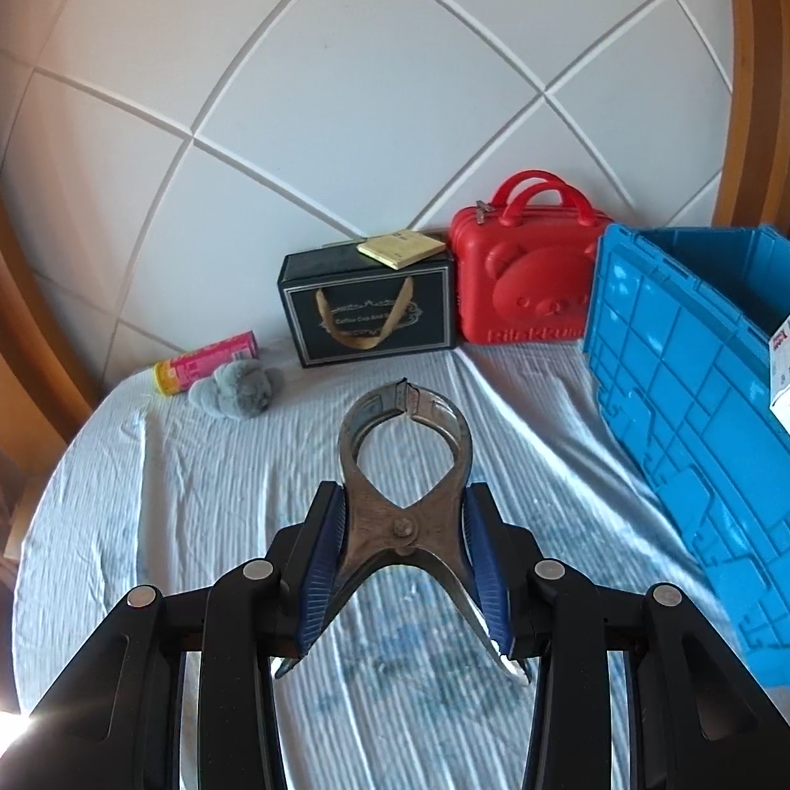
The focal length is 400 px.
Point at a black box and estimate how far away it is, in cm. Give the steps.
Pixel: (335, 282)
Edges: (284, 310), (453, 288)
Size in the image = sqrt((453 - 284)**2 + (310 - 288)**2) = 170 px
Actual size ~ 27.7 cm
Depth = focal length * actual size / size in the image = 400 * 27.7 / 170 = 65.2 cm
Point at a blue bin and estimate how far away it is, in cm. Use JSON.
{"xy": [686, 309], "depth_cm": 30.1}
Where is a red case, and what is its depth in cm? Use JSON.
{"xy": [523, 259], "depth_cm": 57.0}
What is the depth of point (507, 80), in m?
0.51
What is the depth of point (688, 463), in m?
0.34
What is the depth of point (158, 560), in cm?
45.3
